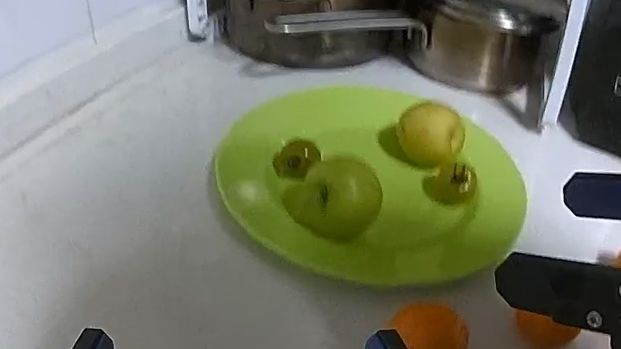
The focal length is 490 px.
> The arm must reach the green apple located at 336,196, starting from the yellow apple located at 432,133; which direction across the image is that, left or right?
left
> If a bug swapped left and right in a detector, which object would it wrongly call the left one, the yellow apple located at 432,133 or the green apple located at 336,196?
the yellow apple
